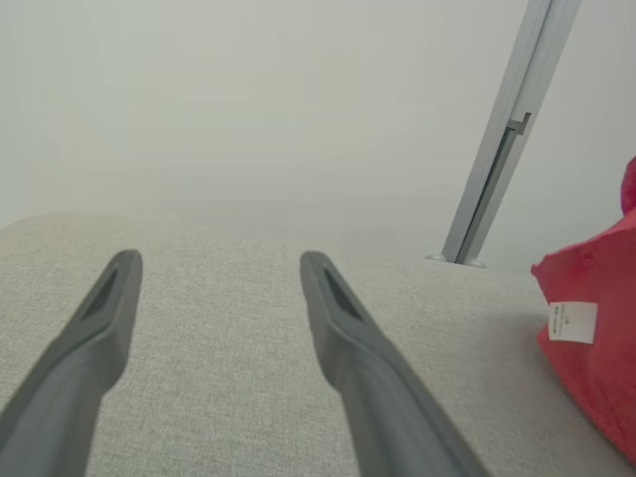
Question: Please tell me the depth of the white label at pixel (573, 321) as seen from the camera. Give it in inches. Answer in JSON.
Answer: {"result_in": 11.6}

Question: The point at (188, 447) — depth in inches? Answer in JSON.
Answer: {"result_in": 8.5}

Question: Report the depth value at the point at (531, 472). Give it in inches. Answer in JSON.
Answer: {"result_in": 9.9}

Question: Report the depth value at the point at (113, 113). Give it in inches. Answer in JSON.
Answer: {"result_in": 26.9}

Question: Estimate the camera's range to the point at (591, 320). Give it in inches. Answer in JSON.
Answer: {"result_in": 11.2}

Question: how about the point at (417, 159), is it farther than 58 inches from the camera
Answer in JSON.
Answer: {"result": false}

